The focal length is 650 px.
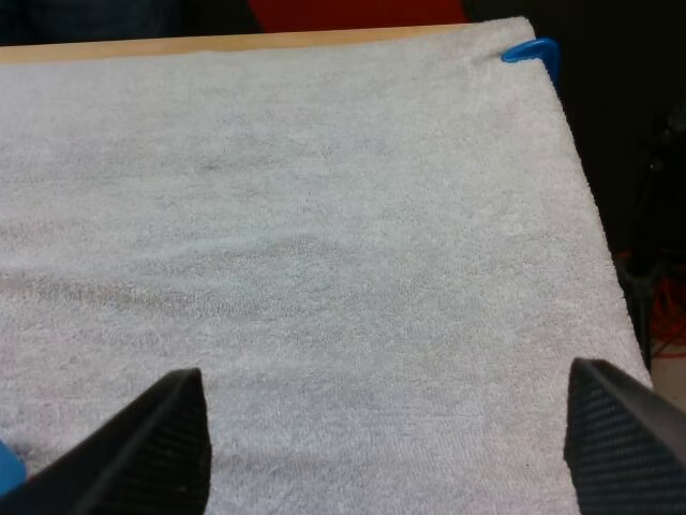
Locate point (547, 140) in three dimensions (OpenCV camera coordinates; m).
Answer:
(0.157, -0.102, 0.526)

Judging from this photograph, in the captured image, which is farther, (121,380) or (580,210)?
(580,210)

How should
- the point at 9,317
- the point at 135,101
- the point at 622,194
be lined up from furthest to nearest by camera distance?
the point at 622,194 → the point at 135,101 → the point at 9,317

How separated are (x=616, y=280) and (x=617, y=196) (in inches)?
29.17

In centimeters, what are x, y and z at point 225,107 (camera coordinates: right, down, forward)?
(-11.2, -14.3, 58.4)

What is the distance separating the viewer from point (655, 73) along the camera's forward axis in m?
0.940

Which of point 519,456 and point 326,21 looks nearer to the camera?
point 519,456

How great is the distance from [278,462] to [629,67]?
0.832 meters

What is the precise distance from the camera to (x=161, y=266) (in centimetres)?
45.3

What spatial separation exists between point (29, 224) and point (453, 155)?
0.328 m

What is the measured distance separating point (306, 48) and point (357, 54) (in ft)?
0.172

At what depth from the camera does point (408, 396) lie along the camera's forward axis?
37.0 centimetres

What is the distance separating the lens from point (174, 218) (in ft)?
1.599

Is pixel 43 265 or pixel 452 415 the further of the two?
pixel 43 265

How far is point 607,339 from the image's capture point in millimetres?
389

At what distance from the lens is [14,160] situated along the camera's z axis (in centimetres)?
54.8

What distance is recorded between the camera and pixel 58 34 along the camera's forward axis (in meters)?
0.777

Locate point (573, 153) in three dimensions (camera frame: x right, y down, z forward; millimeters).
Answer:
(174, -89, 513)

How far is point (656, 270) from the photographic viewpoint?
902 millimetres

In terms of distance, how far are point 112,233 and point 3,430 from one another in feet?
0.528

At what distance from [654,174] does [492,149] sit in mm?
357

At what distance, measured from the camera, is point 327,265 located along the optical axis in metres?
0.445

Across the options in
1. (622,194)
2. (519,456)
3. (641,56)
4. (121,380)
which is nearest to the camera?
(519,456)
